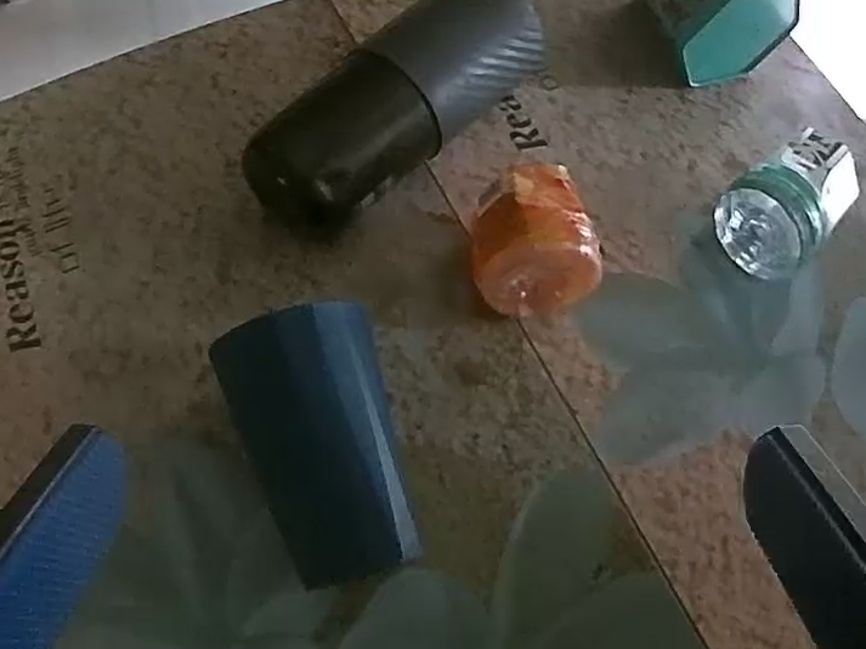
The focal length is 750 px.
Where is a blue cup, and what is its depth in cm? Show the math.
Location: (298, 375)
Edge pixels: (254, 467), (391, 419)
Apparent size = √((391 - 254)² + (467 - 419)²) = 145 px
Actual size ≈ 6.1 cm
Distance from the camera = focal length × actual size / apparent size = 750 × 6.1 / 145 = 31.6 cm
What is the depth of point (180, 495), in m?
0.33
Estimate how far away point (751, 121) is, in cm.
48.3
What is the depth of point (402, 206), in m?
0.42
